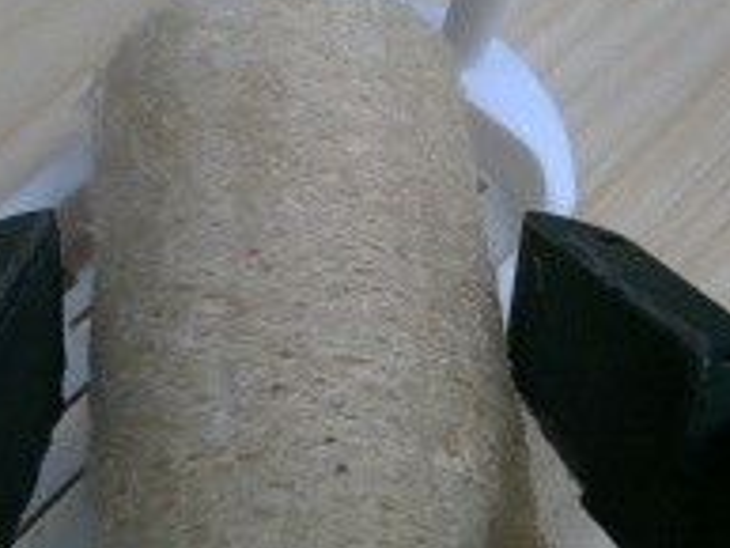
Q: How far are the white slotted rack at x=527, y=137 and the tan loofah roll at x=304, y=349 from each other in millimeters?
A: 74 mm
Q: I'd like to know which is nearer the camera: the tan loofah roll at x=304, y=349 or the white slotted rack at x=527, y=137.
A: the tan loofah roll
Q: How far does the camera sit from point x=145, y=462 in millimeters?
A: 67 mm
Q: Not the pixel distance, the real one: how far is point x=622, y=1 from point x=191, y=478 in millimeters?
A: 133 mm
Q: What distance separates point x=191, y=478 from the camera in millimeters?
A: 65 mm
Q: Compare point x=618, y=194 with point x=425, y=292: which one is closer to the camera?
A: point x=425, y=292
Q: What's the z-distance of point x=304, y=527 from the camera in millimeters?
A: 63 mm
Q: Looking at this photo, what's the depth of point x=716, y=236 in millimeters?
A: 146 mm
